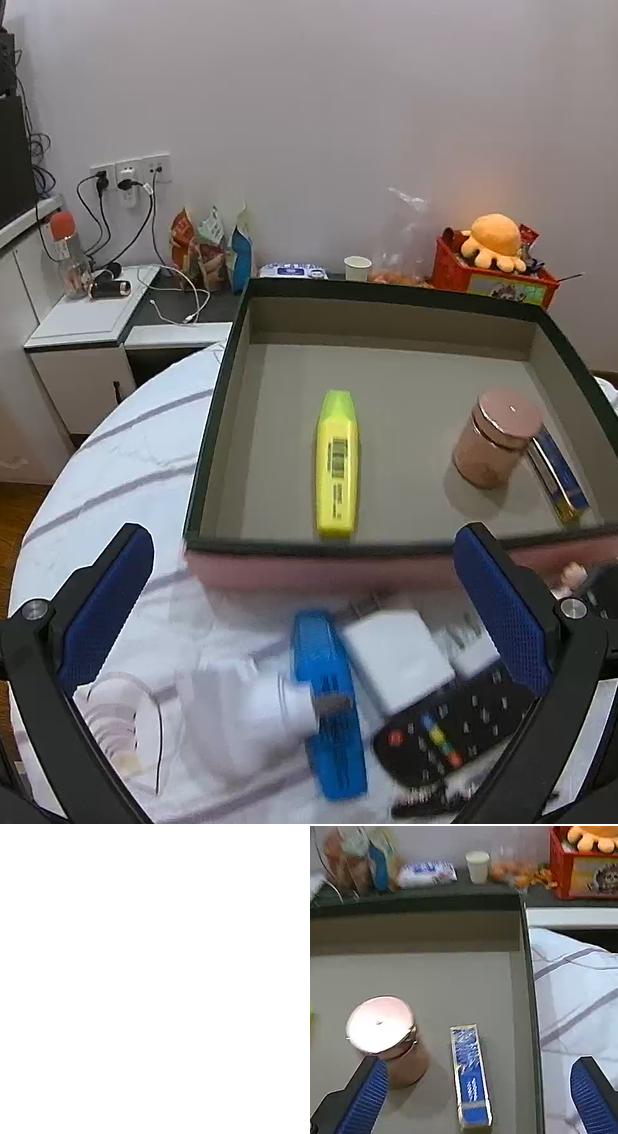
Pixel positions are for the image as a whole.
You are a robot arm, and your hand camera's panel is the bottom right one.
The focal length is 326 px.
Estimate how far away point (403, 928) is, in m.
0.33
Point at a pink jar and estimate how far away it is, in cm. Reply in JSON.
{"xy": [387, 1040], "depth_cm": 19.4}
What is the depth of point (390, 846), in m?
1.01
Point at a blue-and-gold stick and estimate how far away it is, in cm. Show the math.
Pixel: (470, 1079)
Edge pixels: (454, 1081), (485, 1076)
Apparent size = √((485 − 454)² + (1081 − 1076)²) = 31 px
Real size ≈ 2.2 cm
Depth = focal length × real size ÷ apparent size = 326 × 2.2 ÷ 31 = 23.1 cm
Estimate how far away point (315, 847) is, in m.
1.03
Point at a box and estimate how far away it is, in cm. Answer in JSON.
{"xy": [530, 997], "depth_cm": 21.6}
